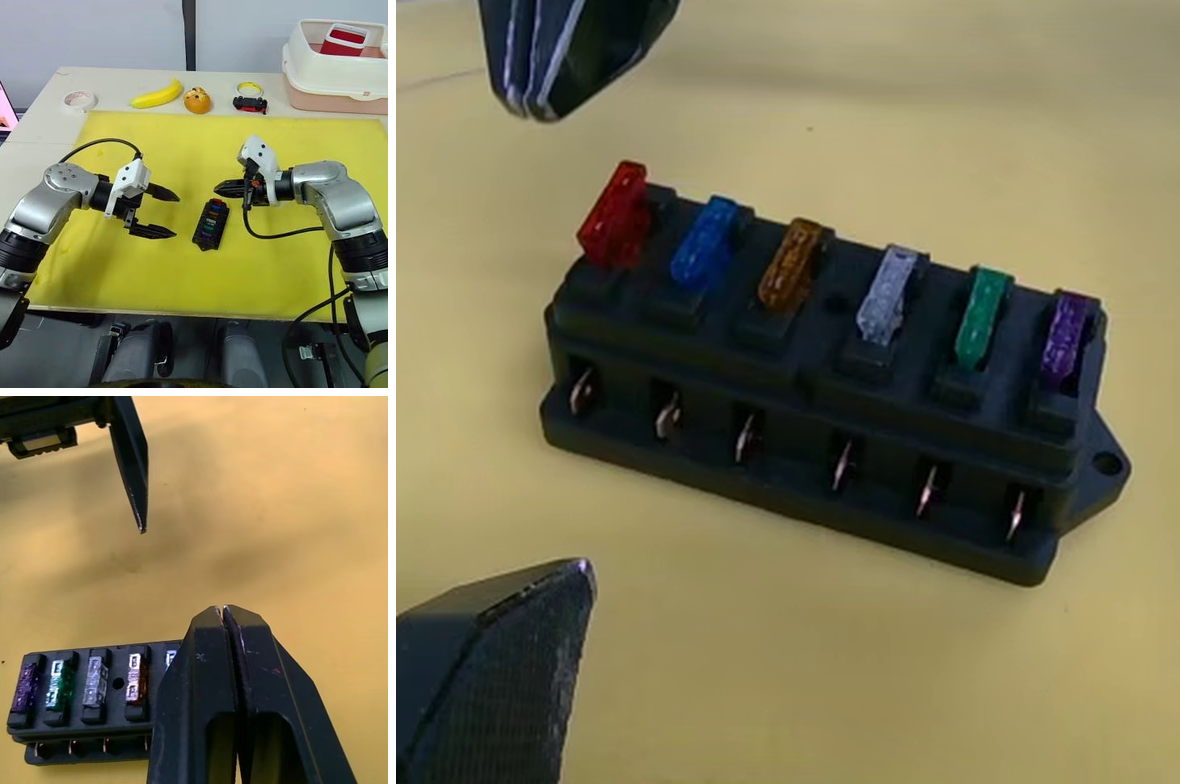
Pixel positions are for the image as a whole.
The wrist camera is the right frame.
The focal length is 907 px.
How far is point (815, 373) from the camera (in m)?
0.15
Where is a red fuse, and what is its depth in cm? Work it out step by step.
Pixel: (617, 211)
Endpoints: (597, 201), (647, 231)
Size in the image = sqrt((647 - 597)^2 + (231 - 201)^2) = 58 px
Actual size: about 1.0 cm
Depth = focal length * actual size / size in the image = 907 * 1.0 / 58 = 15.6 cm
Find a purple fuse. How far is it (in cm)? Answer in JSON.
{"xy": [1067, 333], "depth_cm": 14.9}
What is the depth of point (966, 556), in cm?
15.9
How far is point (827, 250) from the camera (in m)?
0.16
